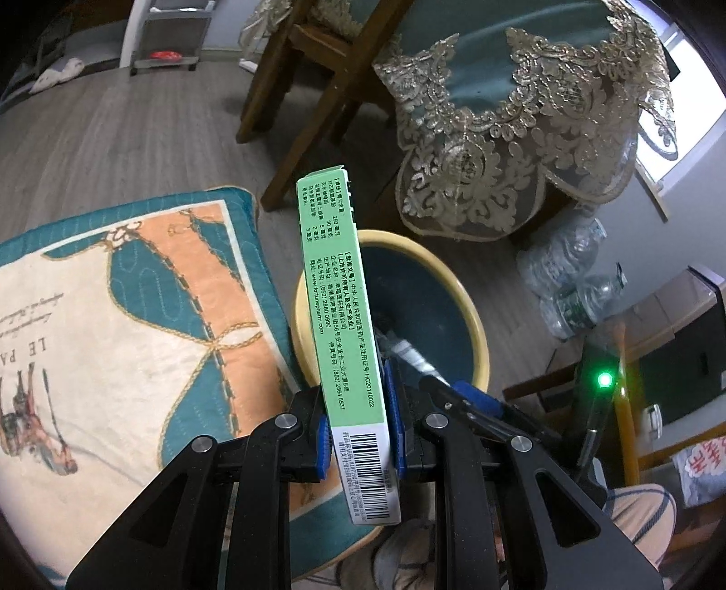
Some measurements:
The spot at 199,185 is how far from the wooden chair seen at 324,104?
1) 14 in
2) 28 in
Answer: 1
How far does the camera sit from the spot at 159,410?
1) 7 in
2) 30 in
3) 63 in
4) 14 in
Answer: 1
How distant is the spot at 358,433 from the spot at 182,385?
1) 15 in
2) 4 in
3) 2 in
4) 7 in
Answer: 4
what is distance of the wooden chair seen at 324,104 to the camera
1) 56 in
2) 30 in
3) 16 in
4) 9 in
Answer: 3
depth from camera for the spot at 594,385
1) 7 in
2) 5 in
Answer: 2
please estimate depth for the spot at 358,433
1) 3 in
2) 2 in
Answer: 1
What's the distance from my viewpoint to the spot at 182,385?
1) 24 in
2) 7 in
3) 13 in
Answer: 2
